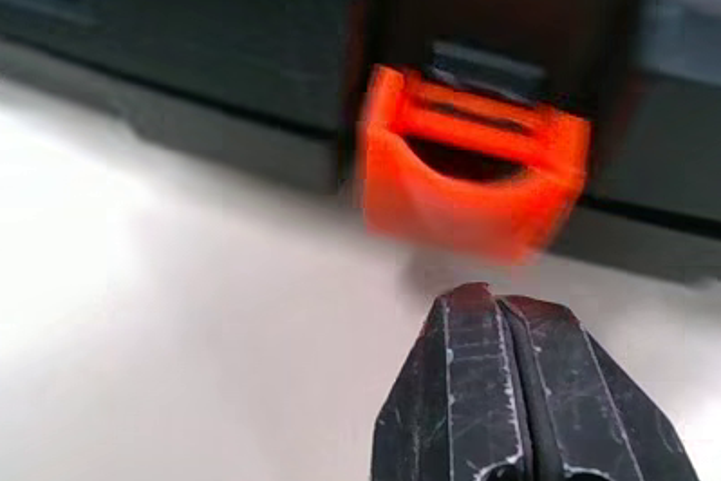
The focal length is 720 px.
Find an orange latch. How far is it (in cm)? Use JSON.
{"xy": [472, 183], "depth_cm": 9.4}
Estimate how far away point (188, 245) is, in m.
0.13
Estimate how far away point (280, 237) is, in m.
0.13
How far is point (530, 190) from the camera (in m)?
0.09
